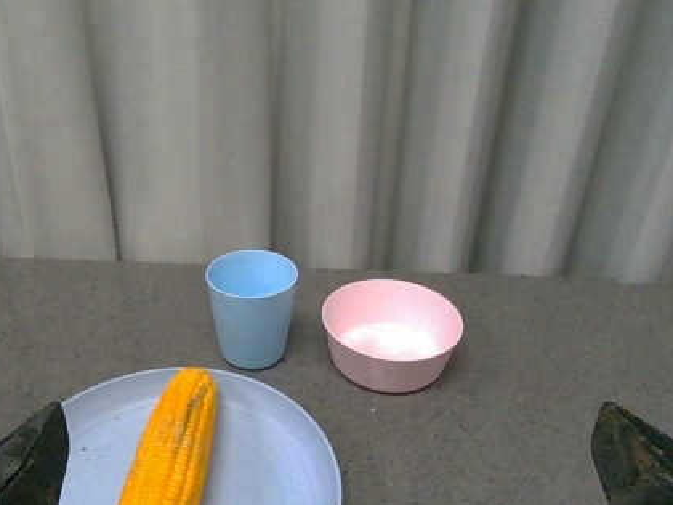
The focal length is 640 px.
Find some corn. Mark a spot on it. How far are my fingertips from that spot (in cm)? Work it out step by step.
Where the fingertips would meet: at (315, 418), depth ≈ 10.0 cm
Corn: at (159, 504), depth ≈ 36.9 cm
Forward = object depth - fingertip depth = 36.9 - 10.0 = 26.9 cm
Right of the fingertips ≈ -6.9 cm
Down from the fingertips ≈ 11.0 cm
Total distance = √(forward² + right² + down²) = √(26.9² + (-6.9)² + 11.0²) = 29.9 cm
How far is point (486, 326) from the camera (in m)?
0.622
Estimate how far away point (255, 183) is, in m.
0.676
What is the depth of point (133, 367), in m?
0.560
